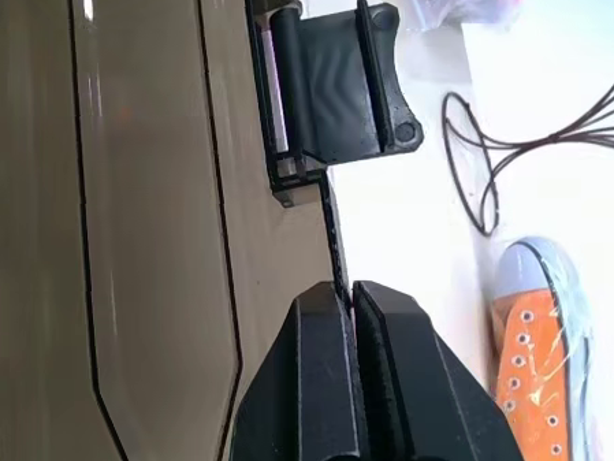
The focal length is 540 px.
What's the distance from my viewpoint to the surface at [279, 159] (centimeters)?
Around 11.1 centimeters
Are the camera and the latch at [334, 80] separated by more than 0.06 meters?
Yes
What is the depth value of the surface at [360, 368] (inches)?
Around 3.1 inches
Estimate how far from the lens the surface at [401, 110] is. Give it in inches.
Around 4.4 inches
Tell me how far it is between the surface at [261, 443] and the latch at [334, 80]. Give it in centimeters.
Around 7.5 centimeters
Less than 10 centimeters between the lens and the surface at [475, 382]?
Yes
